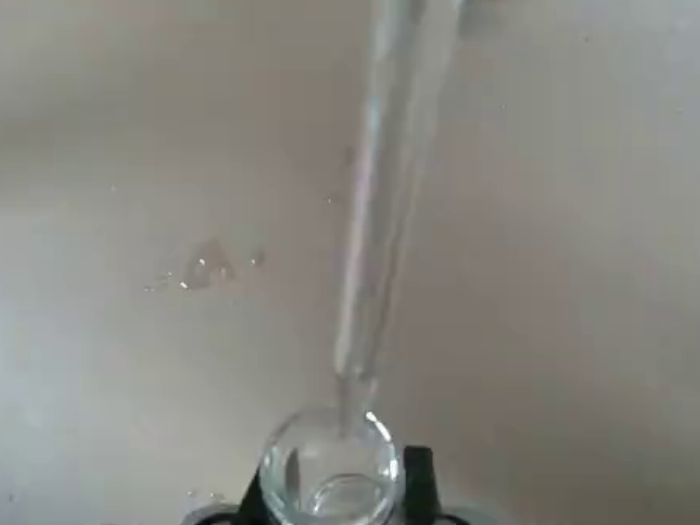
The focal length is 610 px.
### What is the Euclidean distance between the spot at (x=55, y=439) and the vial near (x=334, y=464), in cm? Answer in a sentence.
That's roughly 27.5cm.

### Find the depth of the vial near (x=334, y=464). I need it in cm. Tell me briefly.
Around 13.3cm.

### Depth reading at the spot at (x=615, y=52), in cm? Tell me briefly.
About 31.2cm from the camera.

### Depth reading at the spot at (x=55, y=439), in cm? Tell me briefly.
34.8cm, roughly.

